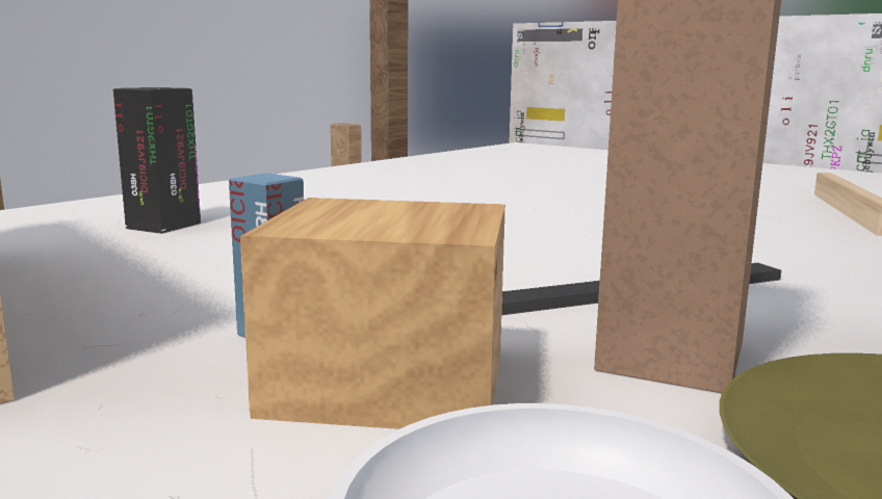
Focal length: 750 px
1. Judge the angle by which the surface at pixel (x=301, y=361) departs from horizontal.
90°.
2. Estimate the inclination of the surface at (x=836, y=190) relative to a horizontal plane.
89°.
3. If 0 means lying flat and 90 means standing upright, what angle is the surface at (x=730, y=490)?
60°.
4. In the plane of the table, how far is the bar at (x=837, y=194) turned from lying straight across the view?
77°.
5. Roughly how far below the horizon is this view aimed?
14°.
